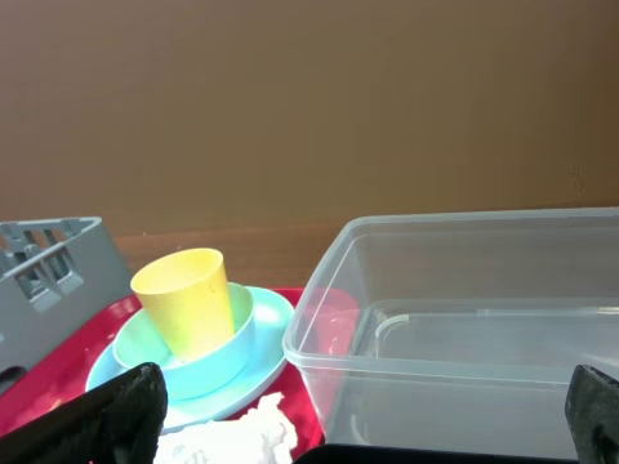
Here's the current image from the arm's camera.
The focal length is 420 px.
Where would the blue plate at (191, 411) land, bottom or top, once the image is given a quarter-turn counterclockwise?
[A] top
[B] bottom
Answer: [B] bottom
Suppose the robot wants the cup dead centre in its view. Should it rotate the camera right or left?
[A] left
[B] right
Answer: [A] left
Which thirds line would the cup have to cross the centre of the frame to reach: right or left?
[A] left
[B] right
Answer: [B] right
